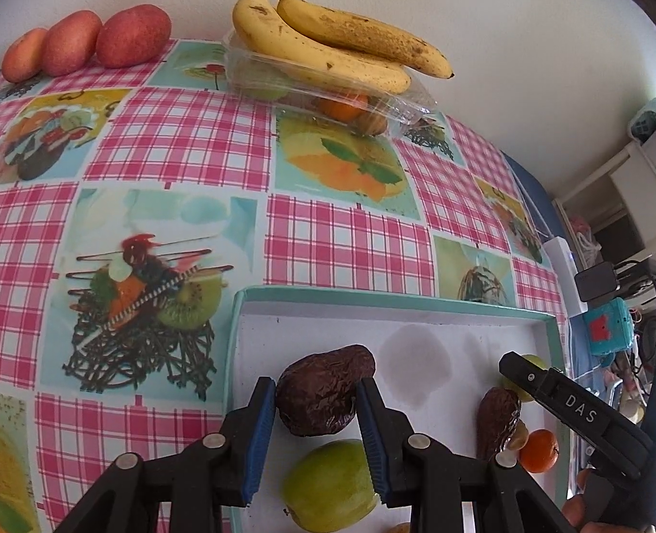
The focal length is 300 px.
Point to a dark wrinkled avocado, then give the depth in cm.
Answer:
[325,390], 10.3 cm

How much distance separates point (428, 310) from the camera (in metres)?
0.164

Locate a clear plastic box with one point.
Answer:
(334,95)

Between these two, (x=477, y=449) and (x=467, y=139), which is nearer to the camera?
(x=477, y=449)

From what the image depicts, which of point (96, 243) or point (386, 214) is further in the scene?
point (386, 214)

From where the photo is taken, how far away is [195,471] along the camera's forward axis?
0.053 m

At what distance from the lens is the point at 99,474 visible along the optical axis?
75mm

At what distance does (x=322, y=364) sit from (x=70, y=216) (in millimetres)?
157

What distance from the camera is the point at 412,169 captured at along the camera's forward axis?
246 millimetres

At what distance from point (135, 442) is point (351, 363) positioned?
10.3 centimetres

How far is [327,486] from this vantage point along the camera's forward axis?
85mm

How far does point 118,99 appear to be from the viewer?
16.1 cm

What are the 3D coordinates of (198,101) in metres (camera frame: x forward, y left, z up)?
(0.190, 0.098, 0.134)

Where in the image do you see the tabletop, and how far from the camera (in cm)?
(162, 137), 15.9 cm

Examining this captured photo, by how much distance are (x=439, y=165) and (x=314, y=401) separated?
27.0cm

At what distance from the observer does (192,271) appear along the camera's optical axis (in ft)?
0.446

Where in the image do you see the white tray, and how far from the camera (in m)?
(258, 353), 0.130 m

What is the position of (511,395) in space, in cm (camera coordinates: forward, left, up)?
(15.3, -12.2, -7.9)

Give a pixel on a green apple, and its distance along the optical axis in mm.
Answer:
(329, 486), 85 mm

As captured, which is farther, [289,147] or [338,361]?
[289,147]

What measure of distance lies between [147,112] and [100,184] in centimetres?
7.3

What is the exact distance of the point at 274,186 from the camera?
6.78 inches
